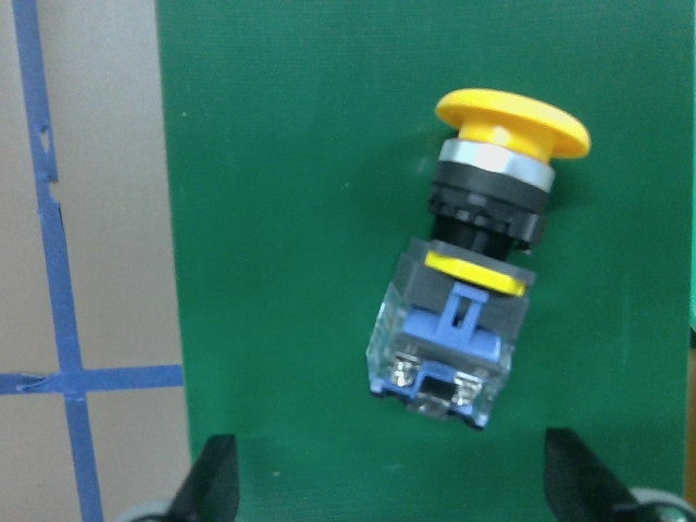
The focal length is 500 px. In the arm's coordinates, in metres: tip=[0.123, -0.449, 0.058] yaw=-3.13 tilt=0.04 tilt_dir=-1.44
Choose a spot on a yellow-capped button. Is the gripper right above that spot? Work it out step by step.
Yellow-capped button: pixel (520, 124)
Where the gripper would land: (388, 446)
Error right in the image ≈ 0.029 m
Error up in the image ≈ 0.093 m
Image right, in the arm's axes = (cos(yaw), sin(yaw)) = (cos(-3.13), sin(-3.13)) = (-1.000, -0.012)
Image up, in the arm's axes = (-sin(yaw), cos(yaw)) = (0.012, -1.000)
Move = error right × image right + error up × image up = 0.029 × (-1.000, -0.012) + 0.093 × (0.012, -1.000) = (-0.028, -0.093) m
Goal = tip + move = (0.123, -0.449) + (-0.028, -0.093) = (0.095, -0.542) m
Length of the move = √((-0.028)² + (-0.093)²) = 0.097 m
Lined up (within 0.02 m)? 0.097 ≥ 0.02, so no
